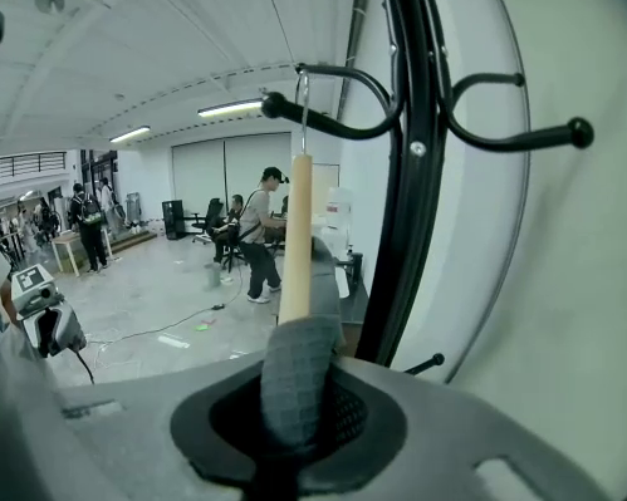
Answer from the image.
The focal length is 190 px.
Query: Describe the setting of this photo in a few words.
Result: A large indoor workspace
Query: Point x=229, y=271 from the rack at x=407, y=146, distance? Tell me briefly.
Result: Just about 2.96 m.
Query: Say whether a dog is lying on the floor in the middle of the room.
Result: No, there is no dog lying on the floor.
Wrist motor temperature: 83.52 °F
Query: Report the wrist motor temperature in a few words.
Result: It reads 83.52 °F
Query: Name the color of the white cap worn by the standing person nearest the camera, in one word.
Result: Black
